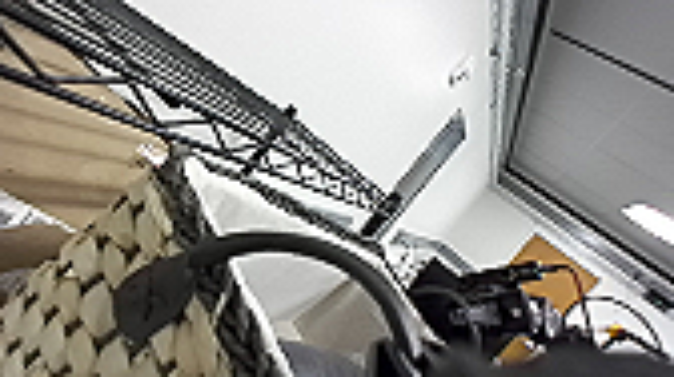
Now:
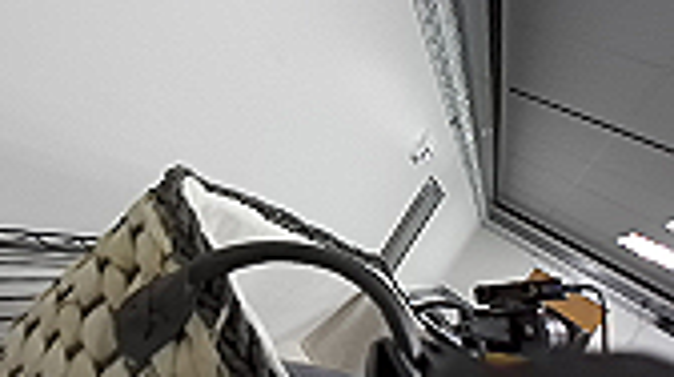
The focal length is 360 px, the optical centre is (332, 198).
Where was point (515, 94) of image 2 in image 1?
[558, 37]
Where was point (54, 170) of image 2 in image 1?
out of view
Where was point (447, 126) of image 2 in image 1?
[486, 55]
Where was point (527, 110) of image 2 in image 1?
[564, 55]
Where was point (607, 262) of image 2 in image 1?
[607, 234]
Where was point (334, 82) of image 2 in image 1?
out of view
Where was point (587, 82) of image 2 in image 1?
[638, 22]
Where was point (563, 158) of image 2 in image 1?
[589, 115]
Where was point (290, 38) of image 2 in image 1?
out of view
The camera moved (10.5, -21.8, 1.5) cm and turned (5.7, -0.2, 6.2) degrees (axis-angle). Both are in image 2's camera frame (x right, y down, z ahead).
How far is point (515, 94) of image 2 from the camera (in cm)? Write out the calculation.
Match in image 1: (558, 37)
Lens distortion: small
With the camera's turn undone = (558, 37) rotated by (-5.7, 0.2, -6.2) degrees = (534, 56)
Shift in y = 56 - 94 = -38 px
Pixels from centre = 56 - 198 = -142 px
Depth = (focal length * move down - pixels from centre * move ahead) / shift = (360 * (-21.8) - (-142) * 1.5) / (-38) = (-7848 - (-213)) / (-38) = -7635 / (-38) = 200.9 cm
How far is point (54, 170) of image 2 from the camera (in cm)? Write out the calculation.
Match in image 1: out of view, so can't triangulate
Depth by eye ~ 49.2 cm
